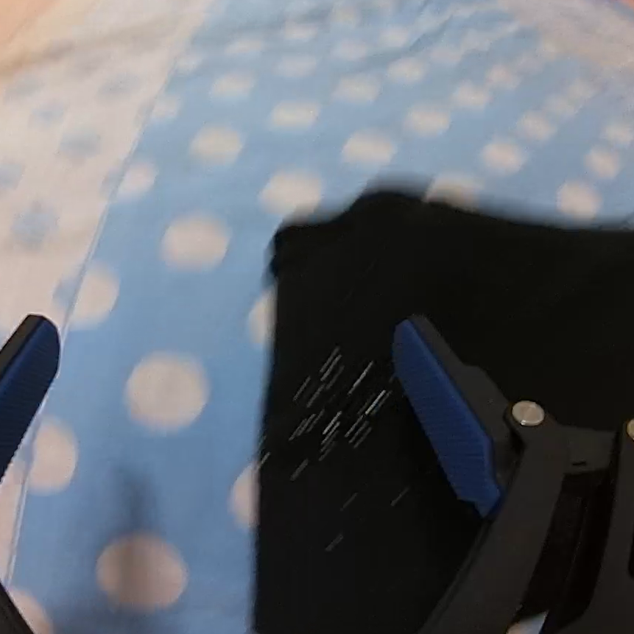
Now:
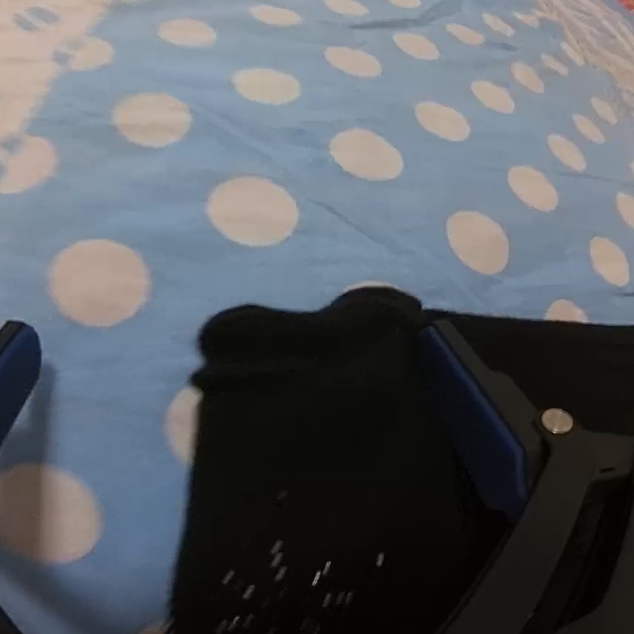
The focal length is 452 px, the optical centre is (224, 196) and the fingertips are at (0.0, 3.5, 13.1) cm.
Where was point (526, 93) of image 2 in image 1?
[501, 89]
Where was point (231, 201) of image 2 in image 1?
[276, 188]
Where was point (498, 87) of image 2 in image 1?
[476, 89]
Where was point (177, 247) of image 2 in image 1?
[245, 215]
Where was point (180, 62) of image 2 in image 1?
[229, 108]
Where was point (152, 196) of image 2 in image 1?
[225, 189]
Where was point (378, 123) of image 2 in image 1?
[376, 130]
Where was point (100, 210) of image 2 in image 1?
[191, 200]
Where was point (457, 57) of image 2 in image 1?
[440, 73]
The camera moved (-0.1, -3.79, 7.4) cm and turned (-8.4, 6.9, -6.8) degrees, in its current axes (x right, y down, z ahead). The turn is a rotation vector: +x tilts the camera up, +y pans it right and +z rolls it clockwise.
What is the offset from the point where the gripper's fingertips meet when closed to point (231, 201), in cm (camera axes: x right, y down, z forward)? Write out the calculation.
Same point in image 1: (276, 188)
Lens distortion: small
With the camera's turn undone = (276, 188) rotated by (8.4, -6.9, 6.8) degrees = (226, 124)
Disparity in y = 124 - 201 = -77 px
Pixels from centre = 124 - 196 = -72 px
Depth = (focal length * move down - pixels from centre * move ahead) / disparity = (452 * (-3.79) - (-72) * 7.4) / (-77) = (-1713.08 - (-532.8)) / (-77) = -1180.28 / (-77) = 15.3 cm
Right of the camera = (x - centre x) * depth / focal length = (231 - 224) * 15.3 / 452 = 0.2 cm
Down from the camera = (y - centre y) * depth / focal length = (201 - 196) * 15.3 / 452 = 0.2 cm
Offset = (right, down, depth) - fingertips = (0.2, 0.2, 15.3) - (0.0, 3.5, 13.1) = (0.2, -3.3, 2.2) cm
Is that point where the fingertips would close? no
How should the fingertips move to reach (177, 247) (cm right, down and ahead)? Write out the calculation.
Same point in image 1: (245, 215)
Lens distortion: small
With the camera's turn undone = (245, 215) rotated by (8.4, -6.9, 6.8) degrees = (192, 148)
Disparity in y = 148 - 247 = -99 px
Pixels from centre = 148 - 196 = -48 px
Depth = (focal length * move down - pixels from centre * move ahead) / disparity = (452 * (-3.79) - (-48) * 7.4) / (-99) = (-1713.08 - (-355.2)) / (-99) = -1357.88 / (-99) = 13.7 cm
Right of the camera = (x - centre x) * depth / focal length = (177 - 224) * 13.7 / 452 = -1.4 cm
Down from the camera = (y - centre y) * depth / focal length = (247 - 196) * 13.7 / 452 = 1.5 cm
Offset = (right, down, depth) - fingertips = (-1.4, 1.5, 13.7) - (0.0, 3.5, 13.1) = (-1.4, -2.0, 0.6) cm
Is that point where the fingertips would close? maybe
